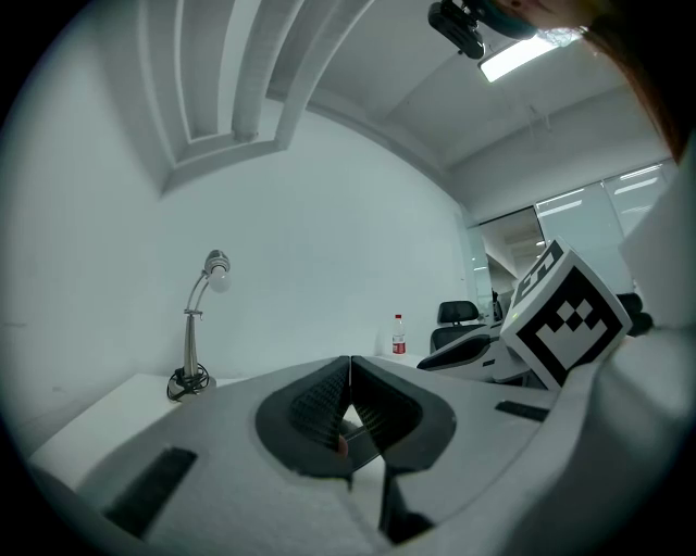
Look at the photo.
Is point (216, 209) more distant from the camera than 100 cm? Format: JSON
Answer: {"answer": false}
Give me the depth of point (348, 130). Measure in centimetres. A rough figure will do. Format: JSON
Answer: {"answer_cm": 106}
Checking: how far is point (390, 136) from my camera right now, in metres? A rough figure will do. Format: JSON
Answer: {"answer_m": 1.64}
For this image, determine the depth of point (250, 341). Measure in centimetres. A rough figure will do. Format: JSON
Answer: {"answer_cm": 55}
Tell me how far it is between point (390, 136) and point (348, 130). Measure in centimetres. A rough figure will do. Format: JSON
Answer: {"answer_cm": 98}
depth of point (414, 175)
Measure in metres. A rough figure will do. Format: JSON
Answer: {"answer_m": 1.42}
